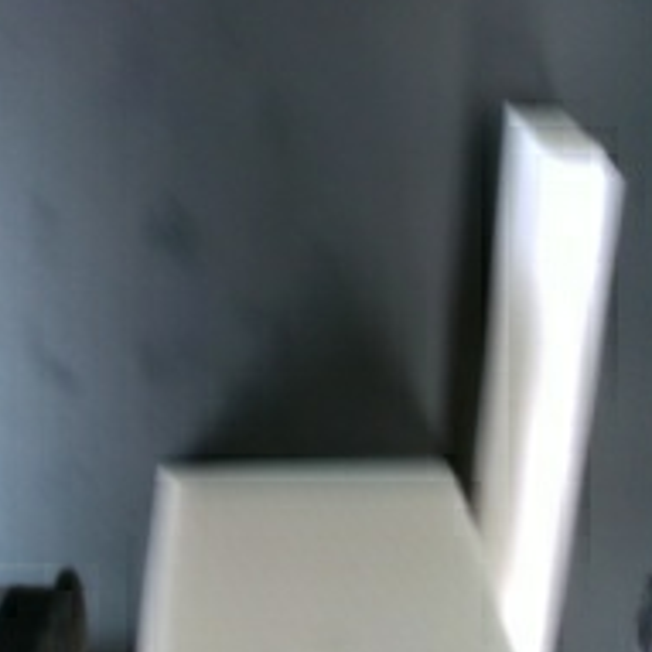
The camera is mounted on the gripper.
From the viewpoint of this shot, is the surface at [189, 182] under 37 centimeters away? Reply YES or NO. YES
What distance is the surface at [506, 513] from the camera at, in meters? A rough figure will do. I'd say 0.22 meters.
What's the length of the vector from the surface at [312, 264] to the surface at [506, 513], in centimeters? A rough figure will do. Just about 10 centimeters.
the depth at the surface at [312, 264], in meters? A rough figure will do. It's 0.21 meters away.
